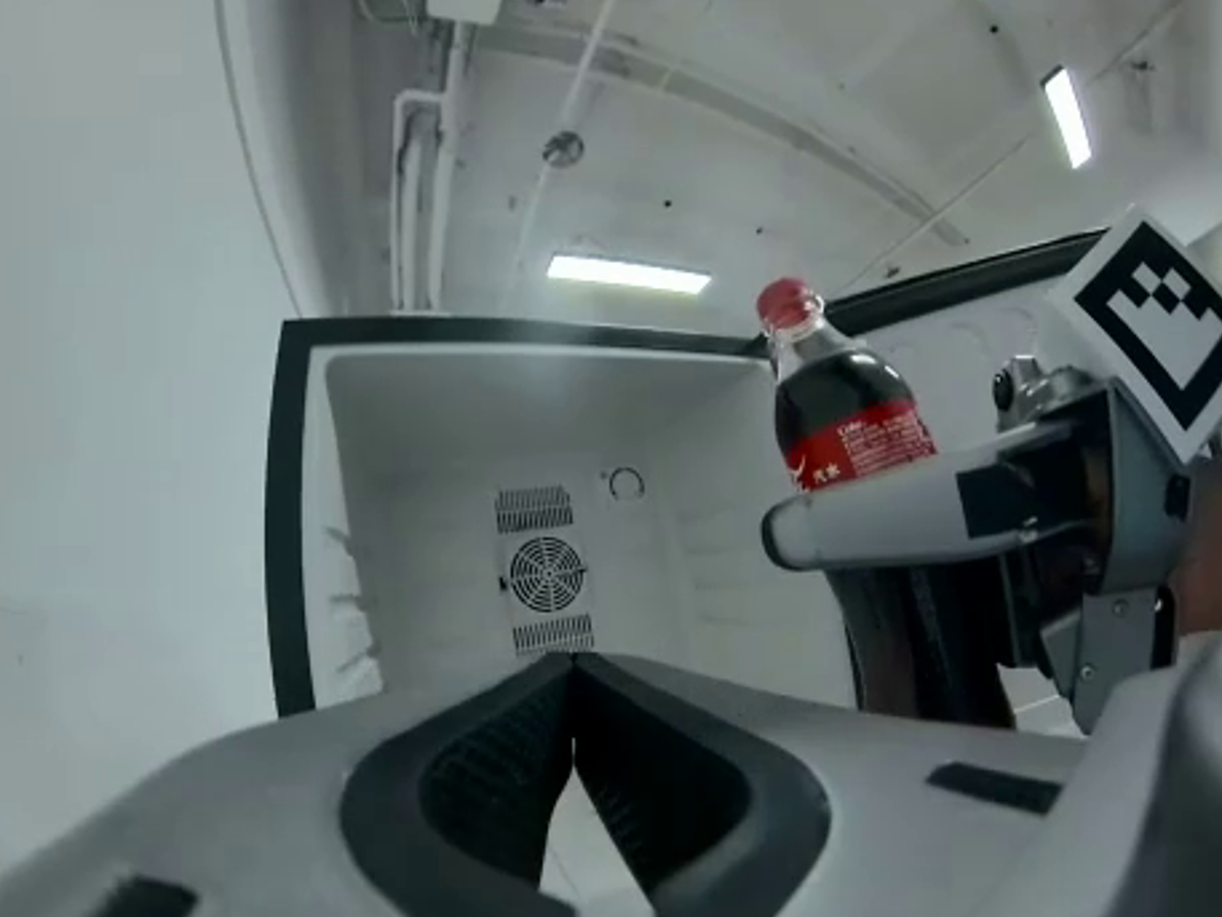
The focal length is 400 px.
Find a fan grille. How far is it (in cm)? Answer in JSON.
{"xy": [546, 576], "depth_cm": 43.1}
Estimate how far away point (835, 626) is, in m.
0.296
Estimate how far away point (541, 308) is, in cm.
401.9
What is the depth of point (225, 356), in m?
0.782
